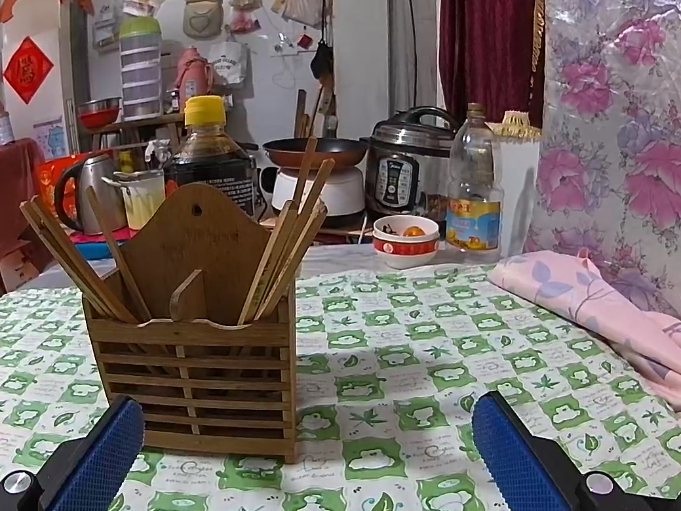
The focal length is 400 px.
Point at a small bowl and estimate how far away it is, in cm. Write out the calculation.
Position in the image: (404, 252)
Opposite edges: (373, 242), (438, 242)
Size in pixels = 438 - 373 = 65 px
True size: about 11.1 cm
Depth = focal length * true size / size in pixels = 400 * 11.1 / 65 = 68.3 cm
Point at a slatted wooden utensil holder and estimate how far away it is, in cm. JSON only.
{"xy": [214, 386], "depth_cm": 26.1}
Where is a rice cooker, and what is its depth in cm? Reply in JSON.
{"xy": [407, 166], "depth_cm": 85.4}
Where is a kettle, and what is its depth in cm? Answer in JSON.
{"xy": [97, 170], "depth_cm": 96.0}
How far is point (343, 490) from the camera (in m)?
0.250
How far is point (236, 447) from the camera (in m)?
0.279
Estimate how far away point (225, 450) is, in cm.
28.1
